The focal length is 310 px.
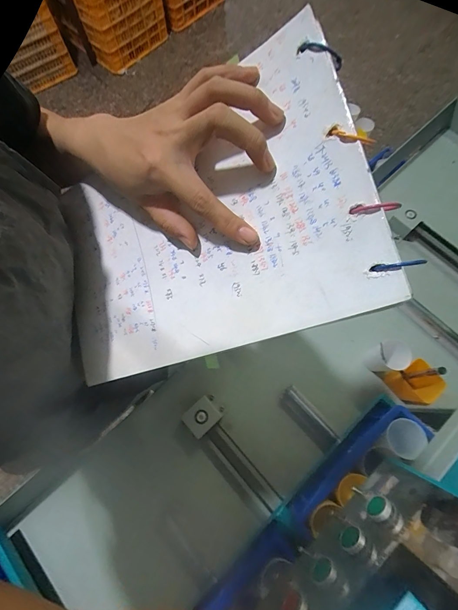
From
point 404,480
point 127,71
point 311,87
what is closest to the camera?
point 311,87

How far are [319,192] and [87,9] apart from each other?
6.202 ft

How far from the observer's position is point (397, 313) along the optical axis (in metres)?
0.75

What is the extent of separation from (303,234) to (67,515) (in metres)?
0.75

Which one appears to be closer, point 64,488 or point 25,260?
point 25,260

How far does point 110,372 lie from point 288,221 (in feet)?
0.69

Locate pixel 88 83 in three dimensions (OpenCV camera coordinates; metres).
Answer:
(-0.743, -1.171, 1.626)

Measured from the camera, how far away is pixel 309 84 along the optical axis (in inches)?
7.70

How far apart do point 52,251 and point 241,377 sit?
542mm

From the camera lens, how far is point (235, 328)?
230 mm

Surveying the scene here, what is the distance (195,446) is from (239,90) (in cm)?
66.4

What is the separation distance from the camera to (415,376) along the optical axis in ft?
2.10

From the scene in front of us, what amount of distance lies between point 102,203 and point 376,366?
25.81 inches

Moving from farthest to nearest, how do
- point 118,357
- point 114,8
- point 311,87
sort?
point 114,8
point 118,357
point 311,87

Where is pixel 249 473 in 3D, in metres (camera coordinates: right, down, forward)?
(0.042, 0.349, 0.648)

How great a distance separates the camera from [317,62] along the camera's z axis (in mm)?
197

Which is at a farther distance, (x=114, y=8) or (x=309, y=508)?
(x=114, y=8)

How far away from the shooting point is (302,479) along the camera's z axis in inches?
24.88

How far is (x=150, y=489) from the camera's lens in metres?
0.66

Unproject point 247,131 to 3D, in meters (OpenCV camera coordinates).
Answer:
(0.012, -0.110, 0.195)

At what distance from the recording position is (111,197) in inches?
11.74

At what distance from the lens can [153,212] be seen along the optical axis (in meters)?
0.24

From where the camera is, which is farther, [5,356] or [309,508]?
[309,508]
